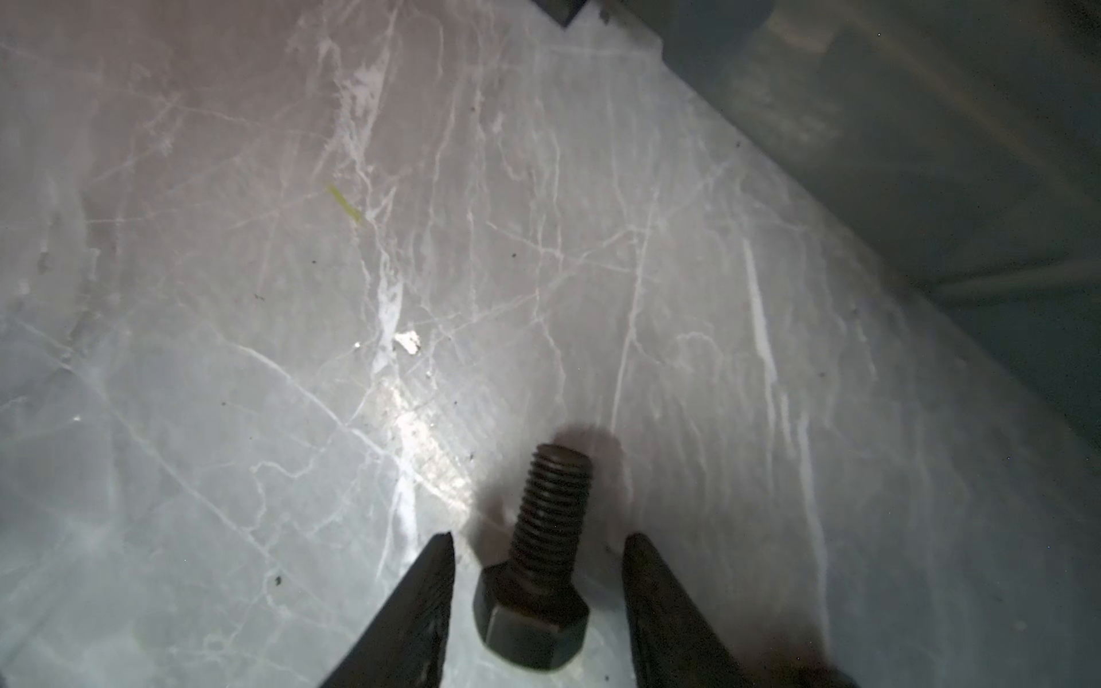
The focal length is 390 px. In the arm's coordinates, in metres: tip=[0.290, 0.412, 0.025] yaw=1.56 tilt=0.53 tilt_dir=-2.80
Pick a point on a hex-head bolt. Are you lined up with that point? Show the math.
Hex-head bolt: at (529, 605)
Spot straight below the gripper: (533, 553)
Offset right in the image ≈ 0.001 m
Offset up in the image ≈ -0.004 m
Image right, in the arm's axes = (cos(yaw), sin(yaw)) = (cos(1.56), sin(1.56)) = (0.011, 1.000)
Image up, in the arm's axes = (-sin(yaw), cos(yaw)) = (-1.000, 0.011)
Move = offset right * image right + offset up * image up = 0.001 * (0.011, 1.000) + (-0.004) * (-1.000, 0.011) = (0.004, 0.001) m
Goal = tip + move = (0.290, 0.412) + (0.004, 0.001) = (0.294, 0.413) m
Distance to move = sqrt(0.004^2 + 0.001^2) = 0.004 m
Lined up (within 0.02 m)? 0.004 < 0.02, so yes
